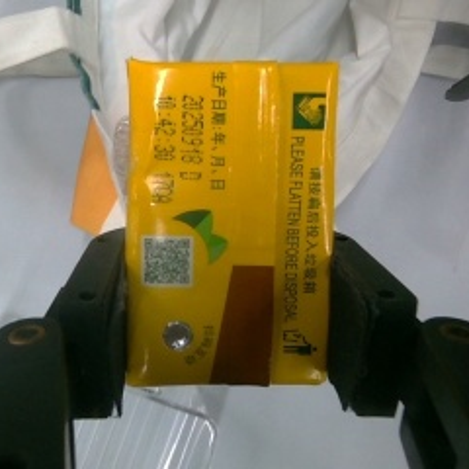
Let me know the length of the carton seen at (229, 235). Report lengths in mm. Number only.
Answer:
65
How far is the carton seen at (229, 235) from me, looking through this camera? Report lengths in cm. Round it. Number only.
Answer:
9
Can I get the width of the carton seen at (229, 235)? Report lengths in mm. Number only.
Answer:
42
